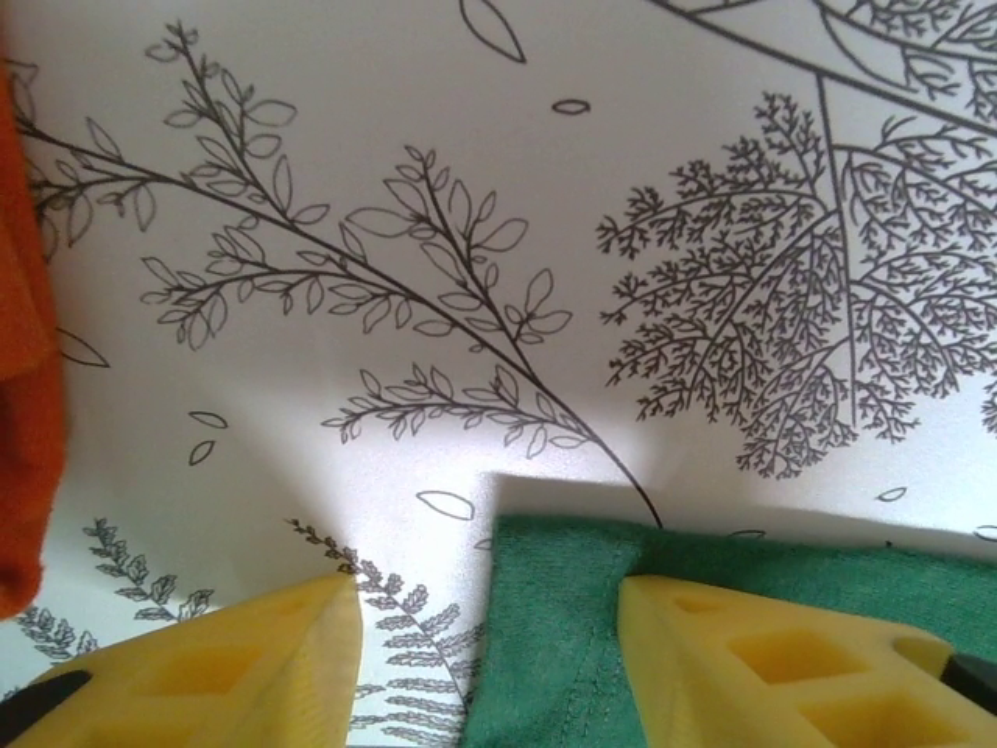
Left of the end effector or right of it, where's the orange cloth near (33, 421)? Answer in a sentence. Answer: Horizontally, the orange cloth near (33, 421) is offset from the gripper to the left.
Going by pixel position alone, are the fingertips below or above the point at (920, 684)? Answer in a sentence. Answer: The fingertips appear above the point at (920, 684) in the photo.
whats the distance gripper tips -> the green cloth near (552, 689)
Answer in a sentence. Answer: The green cloth near (552, 689) sits 2 centimeters from the gripper's fingertips.
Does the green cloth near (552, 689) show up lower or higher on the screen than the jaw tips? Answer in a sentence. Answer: The green cloth near (552, 689) is lower in the image.
